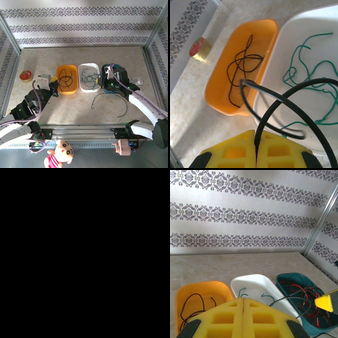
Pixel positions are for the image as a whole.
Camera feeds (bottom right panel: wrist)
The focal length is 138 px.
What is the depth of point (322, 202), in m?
0.785
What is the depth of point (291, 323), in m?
0.061
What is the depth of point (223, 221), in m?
0.652
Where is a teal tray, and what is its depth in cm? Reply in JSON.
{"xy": [294, 275], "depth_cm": 59.8}
